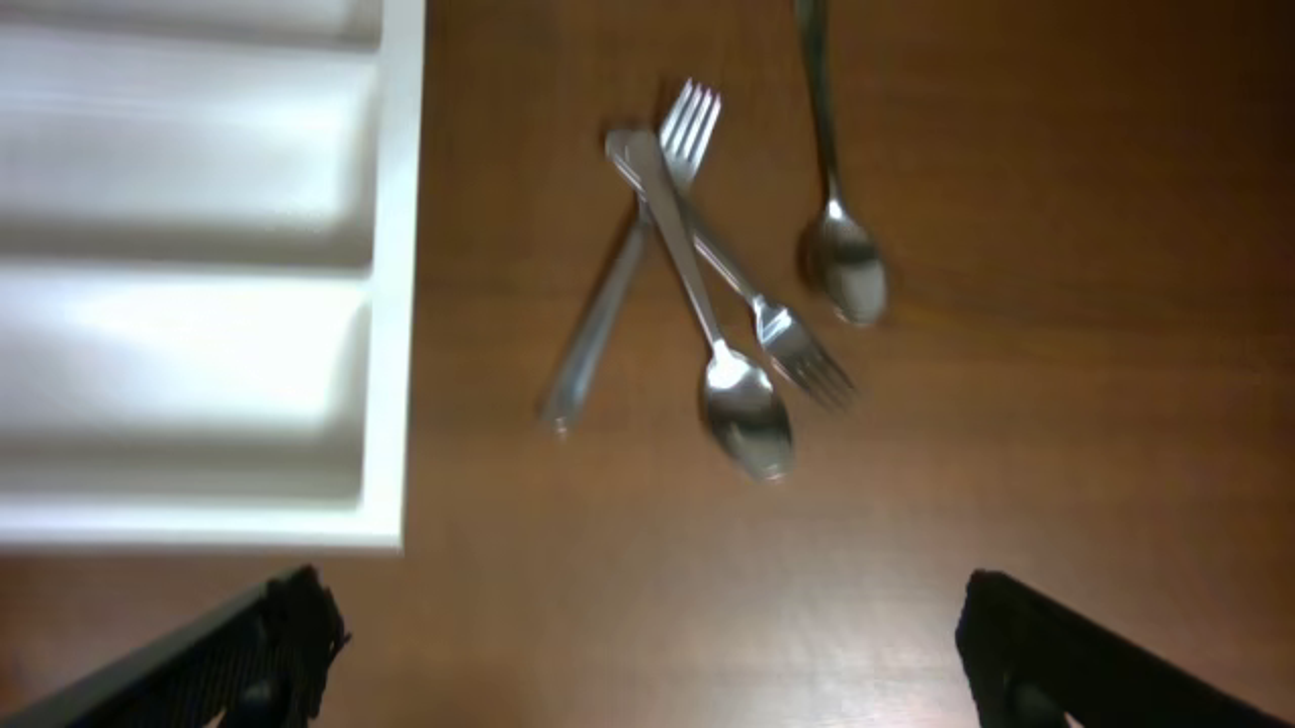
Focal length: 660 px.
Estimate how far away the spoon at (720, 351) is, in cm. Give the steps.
Actual size ≈ 20.1 cm
Endpoints: (633, 132), (771, 478)
Size in the image = √((771 - 633)² + (478 - 132)²) = 373 px
Depth = focal length × actual size / size in the image = 660 × 20.1 / 373 = 35.6 cm
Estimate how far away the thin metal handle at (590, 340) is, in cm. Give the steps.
Actual size ≈ 12.4 cm
Endpoints: (554, 427), (645, 213)
Size in the image = √((645 - 554)² + (427 - 213)²) = 233 px
Depth = focal length × actual size / size in the image = 660 × 12.4 / 233 = 35.1 cm
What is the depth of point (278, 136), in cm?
33.5
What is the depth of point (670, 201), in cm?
35.4
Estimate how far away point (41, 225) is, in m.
0.321
